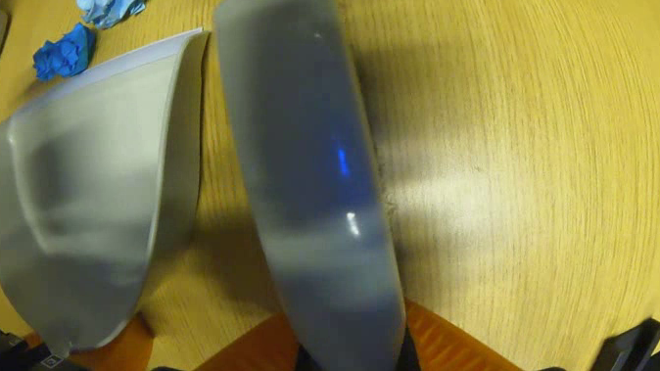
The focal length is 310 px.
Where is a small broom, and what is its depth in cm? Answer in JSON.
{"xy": [306, 160], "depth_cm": 8.0}
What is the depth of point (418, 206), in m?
0.129
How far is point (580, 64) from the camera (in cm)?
11.5
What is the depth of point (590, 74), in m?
0.115
